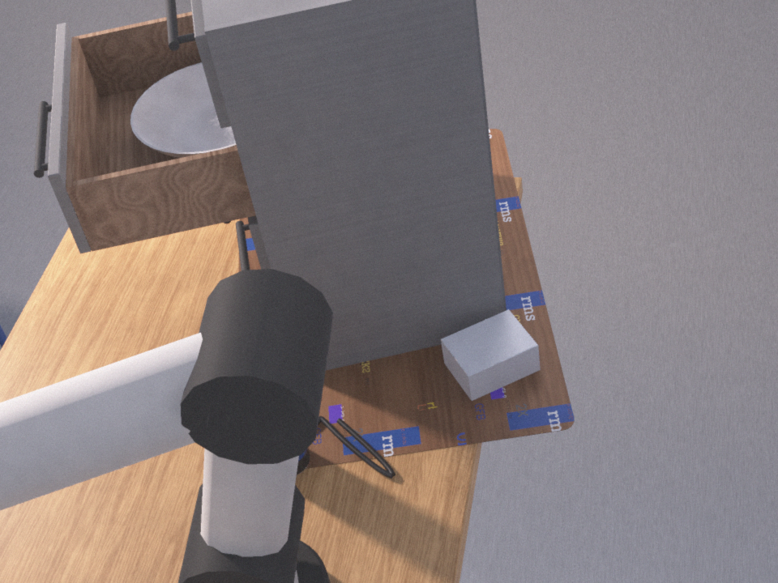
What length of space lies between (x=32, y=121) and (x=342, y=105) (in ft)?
8.357

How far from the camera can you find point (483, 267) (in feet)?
4.499

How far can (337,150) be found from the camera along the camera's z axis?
1.227 m

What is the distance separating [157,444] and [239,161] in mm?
395

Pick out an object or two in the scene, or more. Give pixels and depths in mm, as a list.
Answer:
- box [490, 355]: 1361 mm

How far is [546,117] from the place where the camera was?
318.2 centimetres

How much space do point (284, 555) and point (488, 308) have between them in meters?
0.441

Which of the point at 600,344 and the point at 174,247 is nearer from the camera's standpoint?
the point at 174,247

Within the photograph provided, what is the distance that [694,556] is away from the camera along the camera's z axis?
2.168 m

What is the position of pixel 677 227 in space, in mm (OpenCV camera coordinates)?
(674, -151, 2805)

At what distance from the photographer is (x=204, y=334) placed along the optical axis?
934 millimetres

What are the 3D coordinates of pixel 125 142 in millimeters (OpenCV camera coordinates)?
(-310, -175, 1409)

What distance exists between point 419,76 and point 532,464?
4.361ft

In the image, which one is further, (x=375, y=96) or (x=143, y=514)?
(x=143, y=514)

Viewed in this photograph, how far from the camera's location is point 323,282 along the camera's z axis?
134.5 cm

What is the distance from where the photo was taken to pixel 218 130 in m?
1.394

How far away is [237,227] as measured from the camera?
5.089 feet

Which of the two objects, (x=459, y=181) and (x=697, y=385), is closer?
(x=459, y=181)
